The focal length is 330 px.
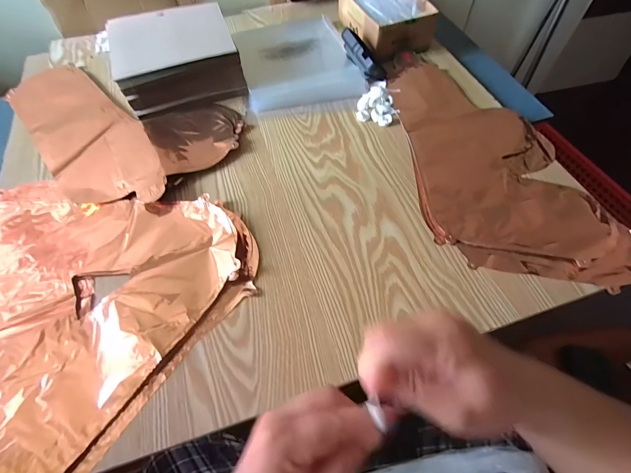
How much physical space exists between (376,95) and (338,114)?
0.074 metres

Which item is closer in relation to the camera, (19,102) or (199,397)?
(199,397)

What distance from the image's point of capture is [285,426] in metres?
0.212

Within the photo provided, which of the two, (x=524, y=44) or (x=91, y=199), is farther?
(x=524, y=44)

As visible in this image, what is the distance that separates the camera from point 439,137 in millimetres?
507

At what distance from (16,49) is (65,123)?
23.43 inches

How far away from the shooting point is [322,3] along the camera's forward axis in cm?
75.5

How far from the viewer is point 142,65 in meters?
0.503

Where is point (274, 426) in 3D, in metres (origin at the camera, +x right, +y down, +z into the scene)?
(-0.026, 0.121, 0.214)

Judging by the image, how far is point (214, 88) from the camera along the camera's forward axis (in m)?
0.579

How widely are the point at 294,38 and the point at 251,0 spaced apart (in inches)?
8.24

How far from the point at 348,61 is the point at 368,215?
33.9 centimetres

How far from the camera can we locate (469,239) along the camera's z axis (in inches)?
16.44

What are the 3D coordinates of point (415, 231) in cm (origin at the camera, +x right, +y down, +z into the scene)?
(13.1, -0.7, 43.0)

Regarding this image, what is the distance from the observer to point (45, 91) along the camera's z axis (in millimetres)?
604

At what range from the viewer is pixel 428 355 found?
0.188 metres

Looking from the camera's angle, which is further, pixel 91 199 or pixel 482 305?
pixel 91 199

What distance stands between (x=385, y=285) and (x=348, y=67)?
42.4cm

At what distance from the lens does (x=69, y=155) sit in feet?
1.708

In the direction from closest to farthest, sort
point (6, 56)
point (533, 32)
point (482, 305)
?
point (482, 305)
point (6, 56)
point (533, 32)

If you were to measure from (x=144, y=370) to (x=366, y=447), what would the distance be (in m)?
0.247

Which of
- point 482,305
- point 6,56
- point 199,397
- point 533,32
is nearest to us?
point 199,397

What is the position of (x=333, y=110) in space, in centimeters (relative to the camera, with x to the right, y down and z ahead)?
(3.1, -21.9, 56.3)
